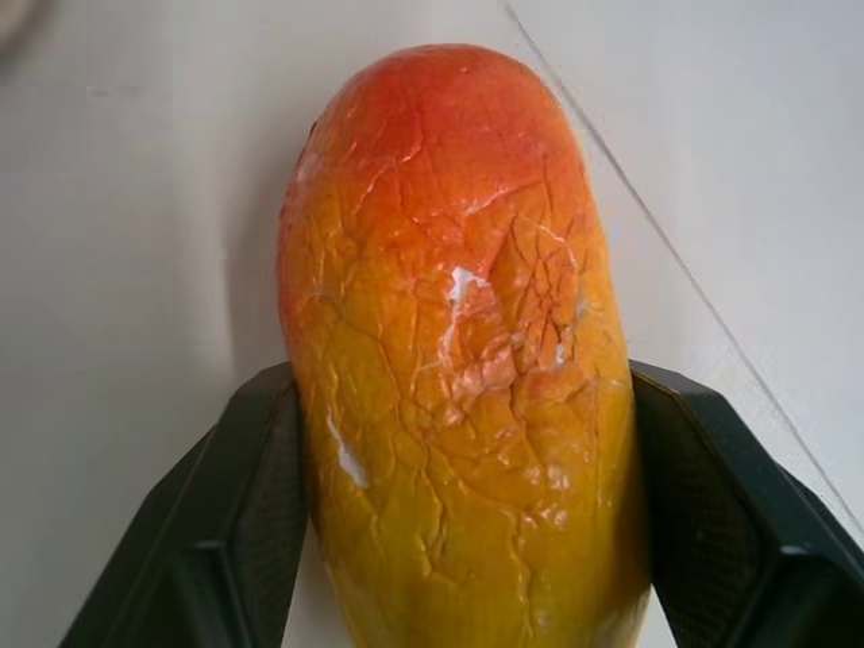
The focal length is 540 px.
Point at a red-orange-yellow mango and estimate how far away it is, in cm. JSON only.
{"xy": [459, 363], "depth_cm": 6.4}
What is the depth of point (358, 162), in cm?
7.2
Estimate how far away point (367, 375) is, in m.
0.065
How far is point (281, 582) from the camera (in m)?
0.068
